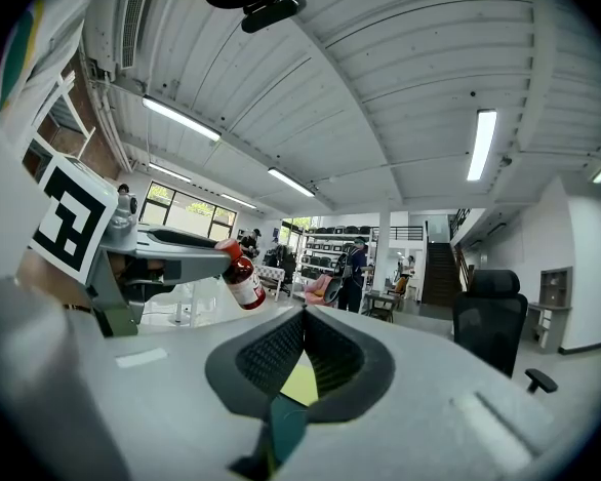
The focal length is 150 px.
### Looking at this photo, is the spot at pixel [276, 155] farther from the camera than the spot at pixel [211, 317]?
yes

### Give me the depth of the spot at pixel [162, 201]. Tell me briefly.
Looks like 4.05 metres.

### Work out how far the spot at pixel [294, 105] is from the camera's viewpoint. Tell me briefly.
1.48 metres or so.

### Is the spot at pixel [239, 266] nearer to the camera than the spot at pixel [376, 264], or the other way round? Tell me briefly.
I'd say the spot at pixel [239, 266].

### Does the spot at pixel [194, 177] lie beyond 8 metres of the camera?
no

### What distance is there between the spot at pixel [376, 264] and the spot at pixel [294, 105]? Tell me briefly.
I get 3.30 metres.

